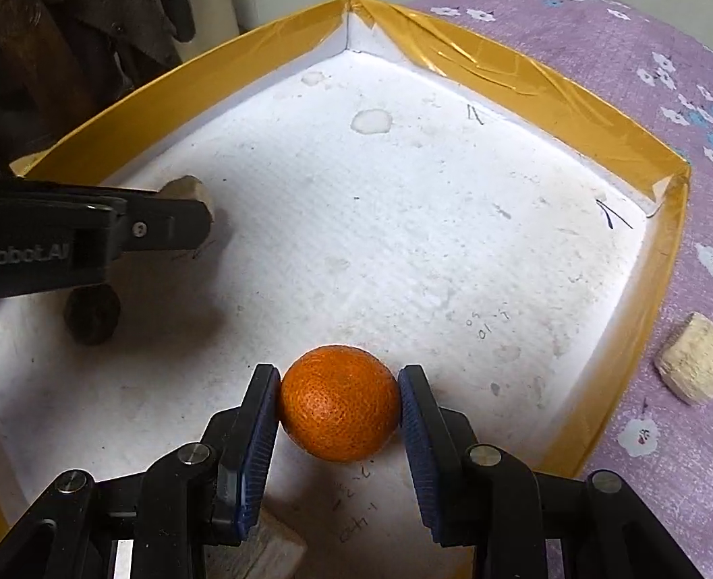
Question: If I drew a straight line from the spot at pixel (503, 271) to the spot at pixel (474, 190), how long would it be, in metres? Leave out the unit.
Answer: 0.044

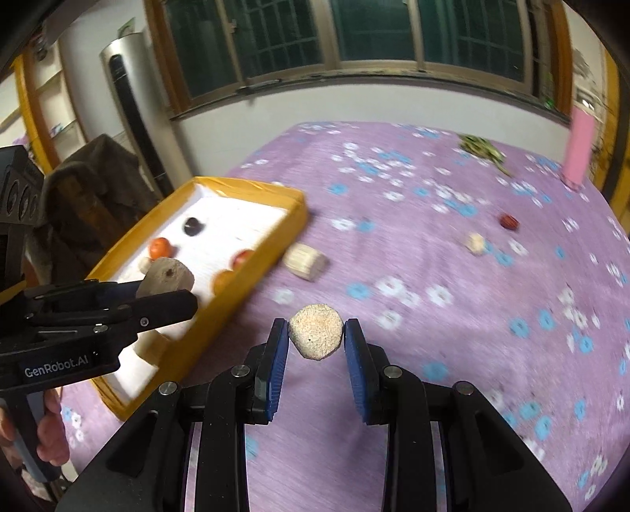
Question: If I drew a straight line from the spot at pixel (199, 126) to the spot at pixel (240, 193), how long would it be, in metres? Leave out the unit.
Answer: 1.650

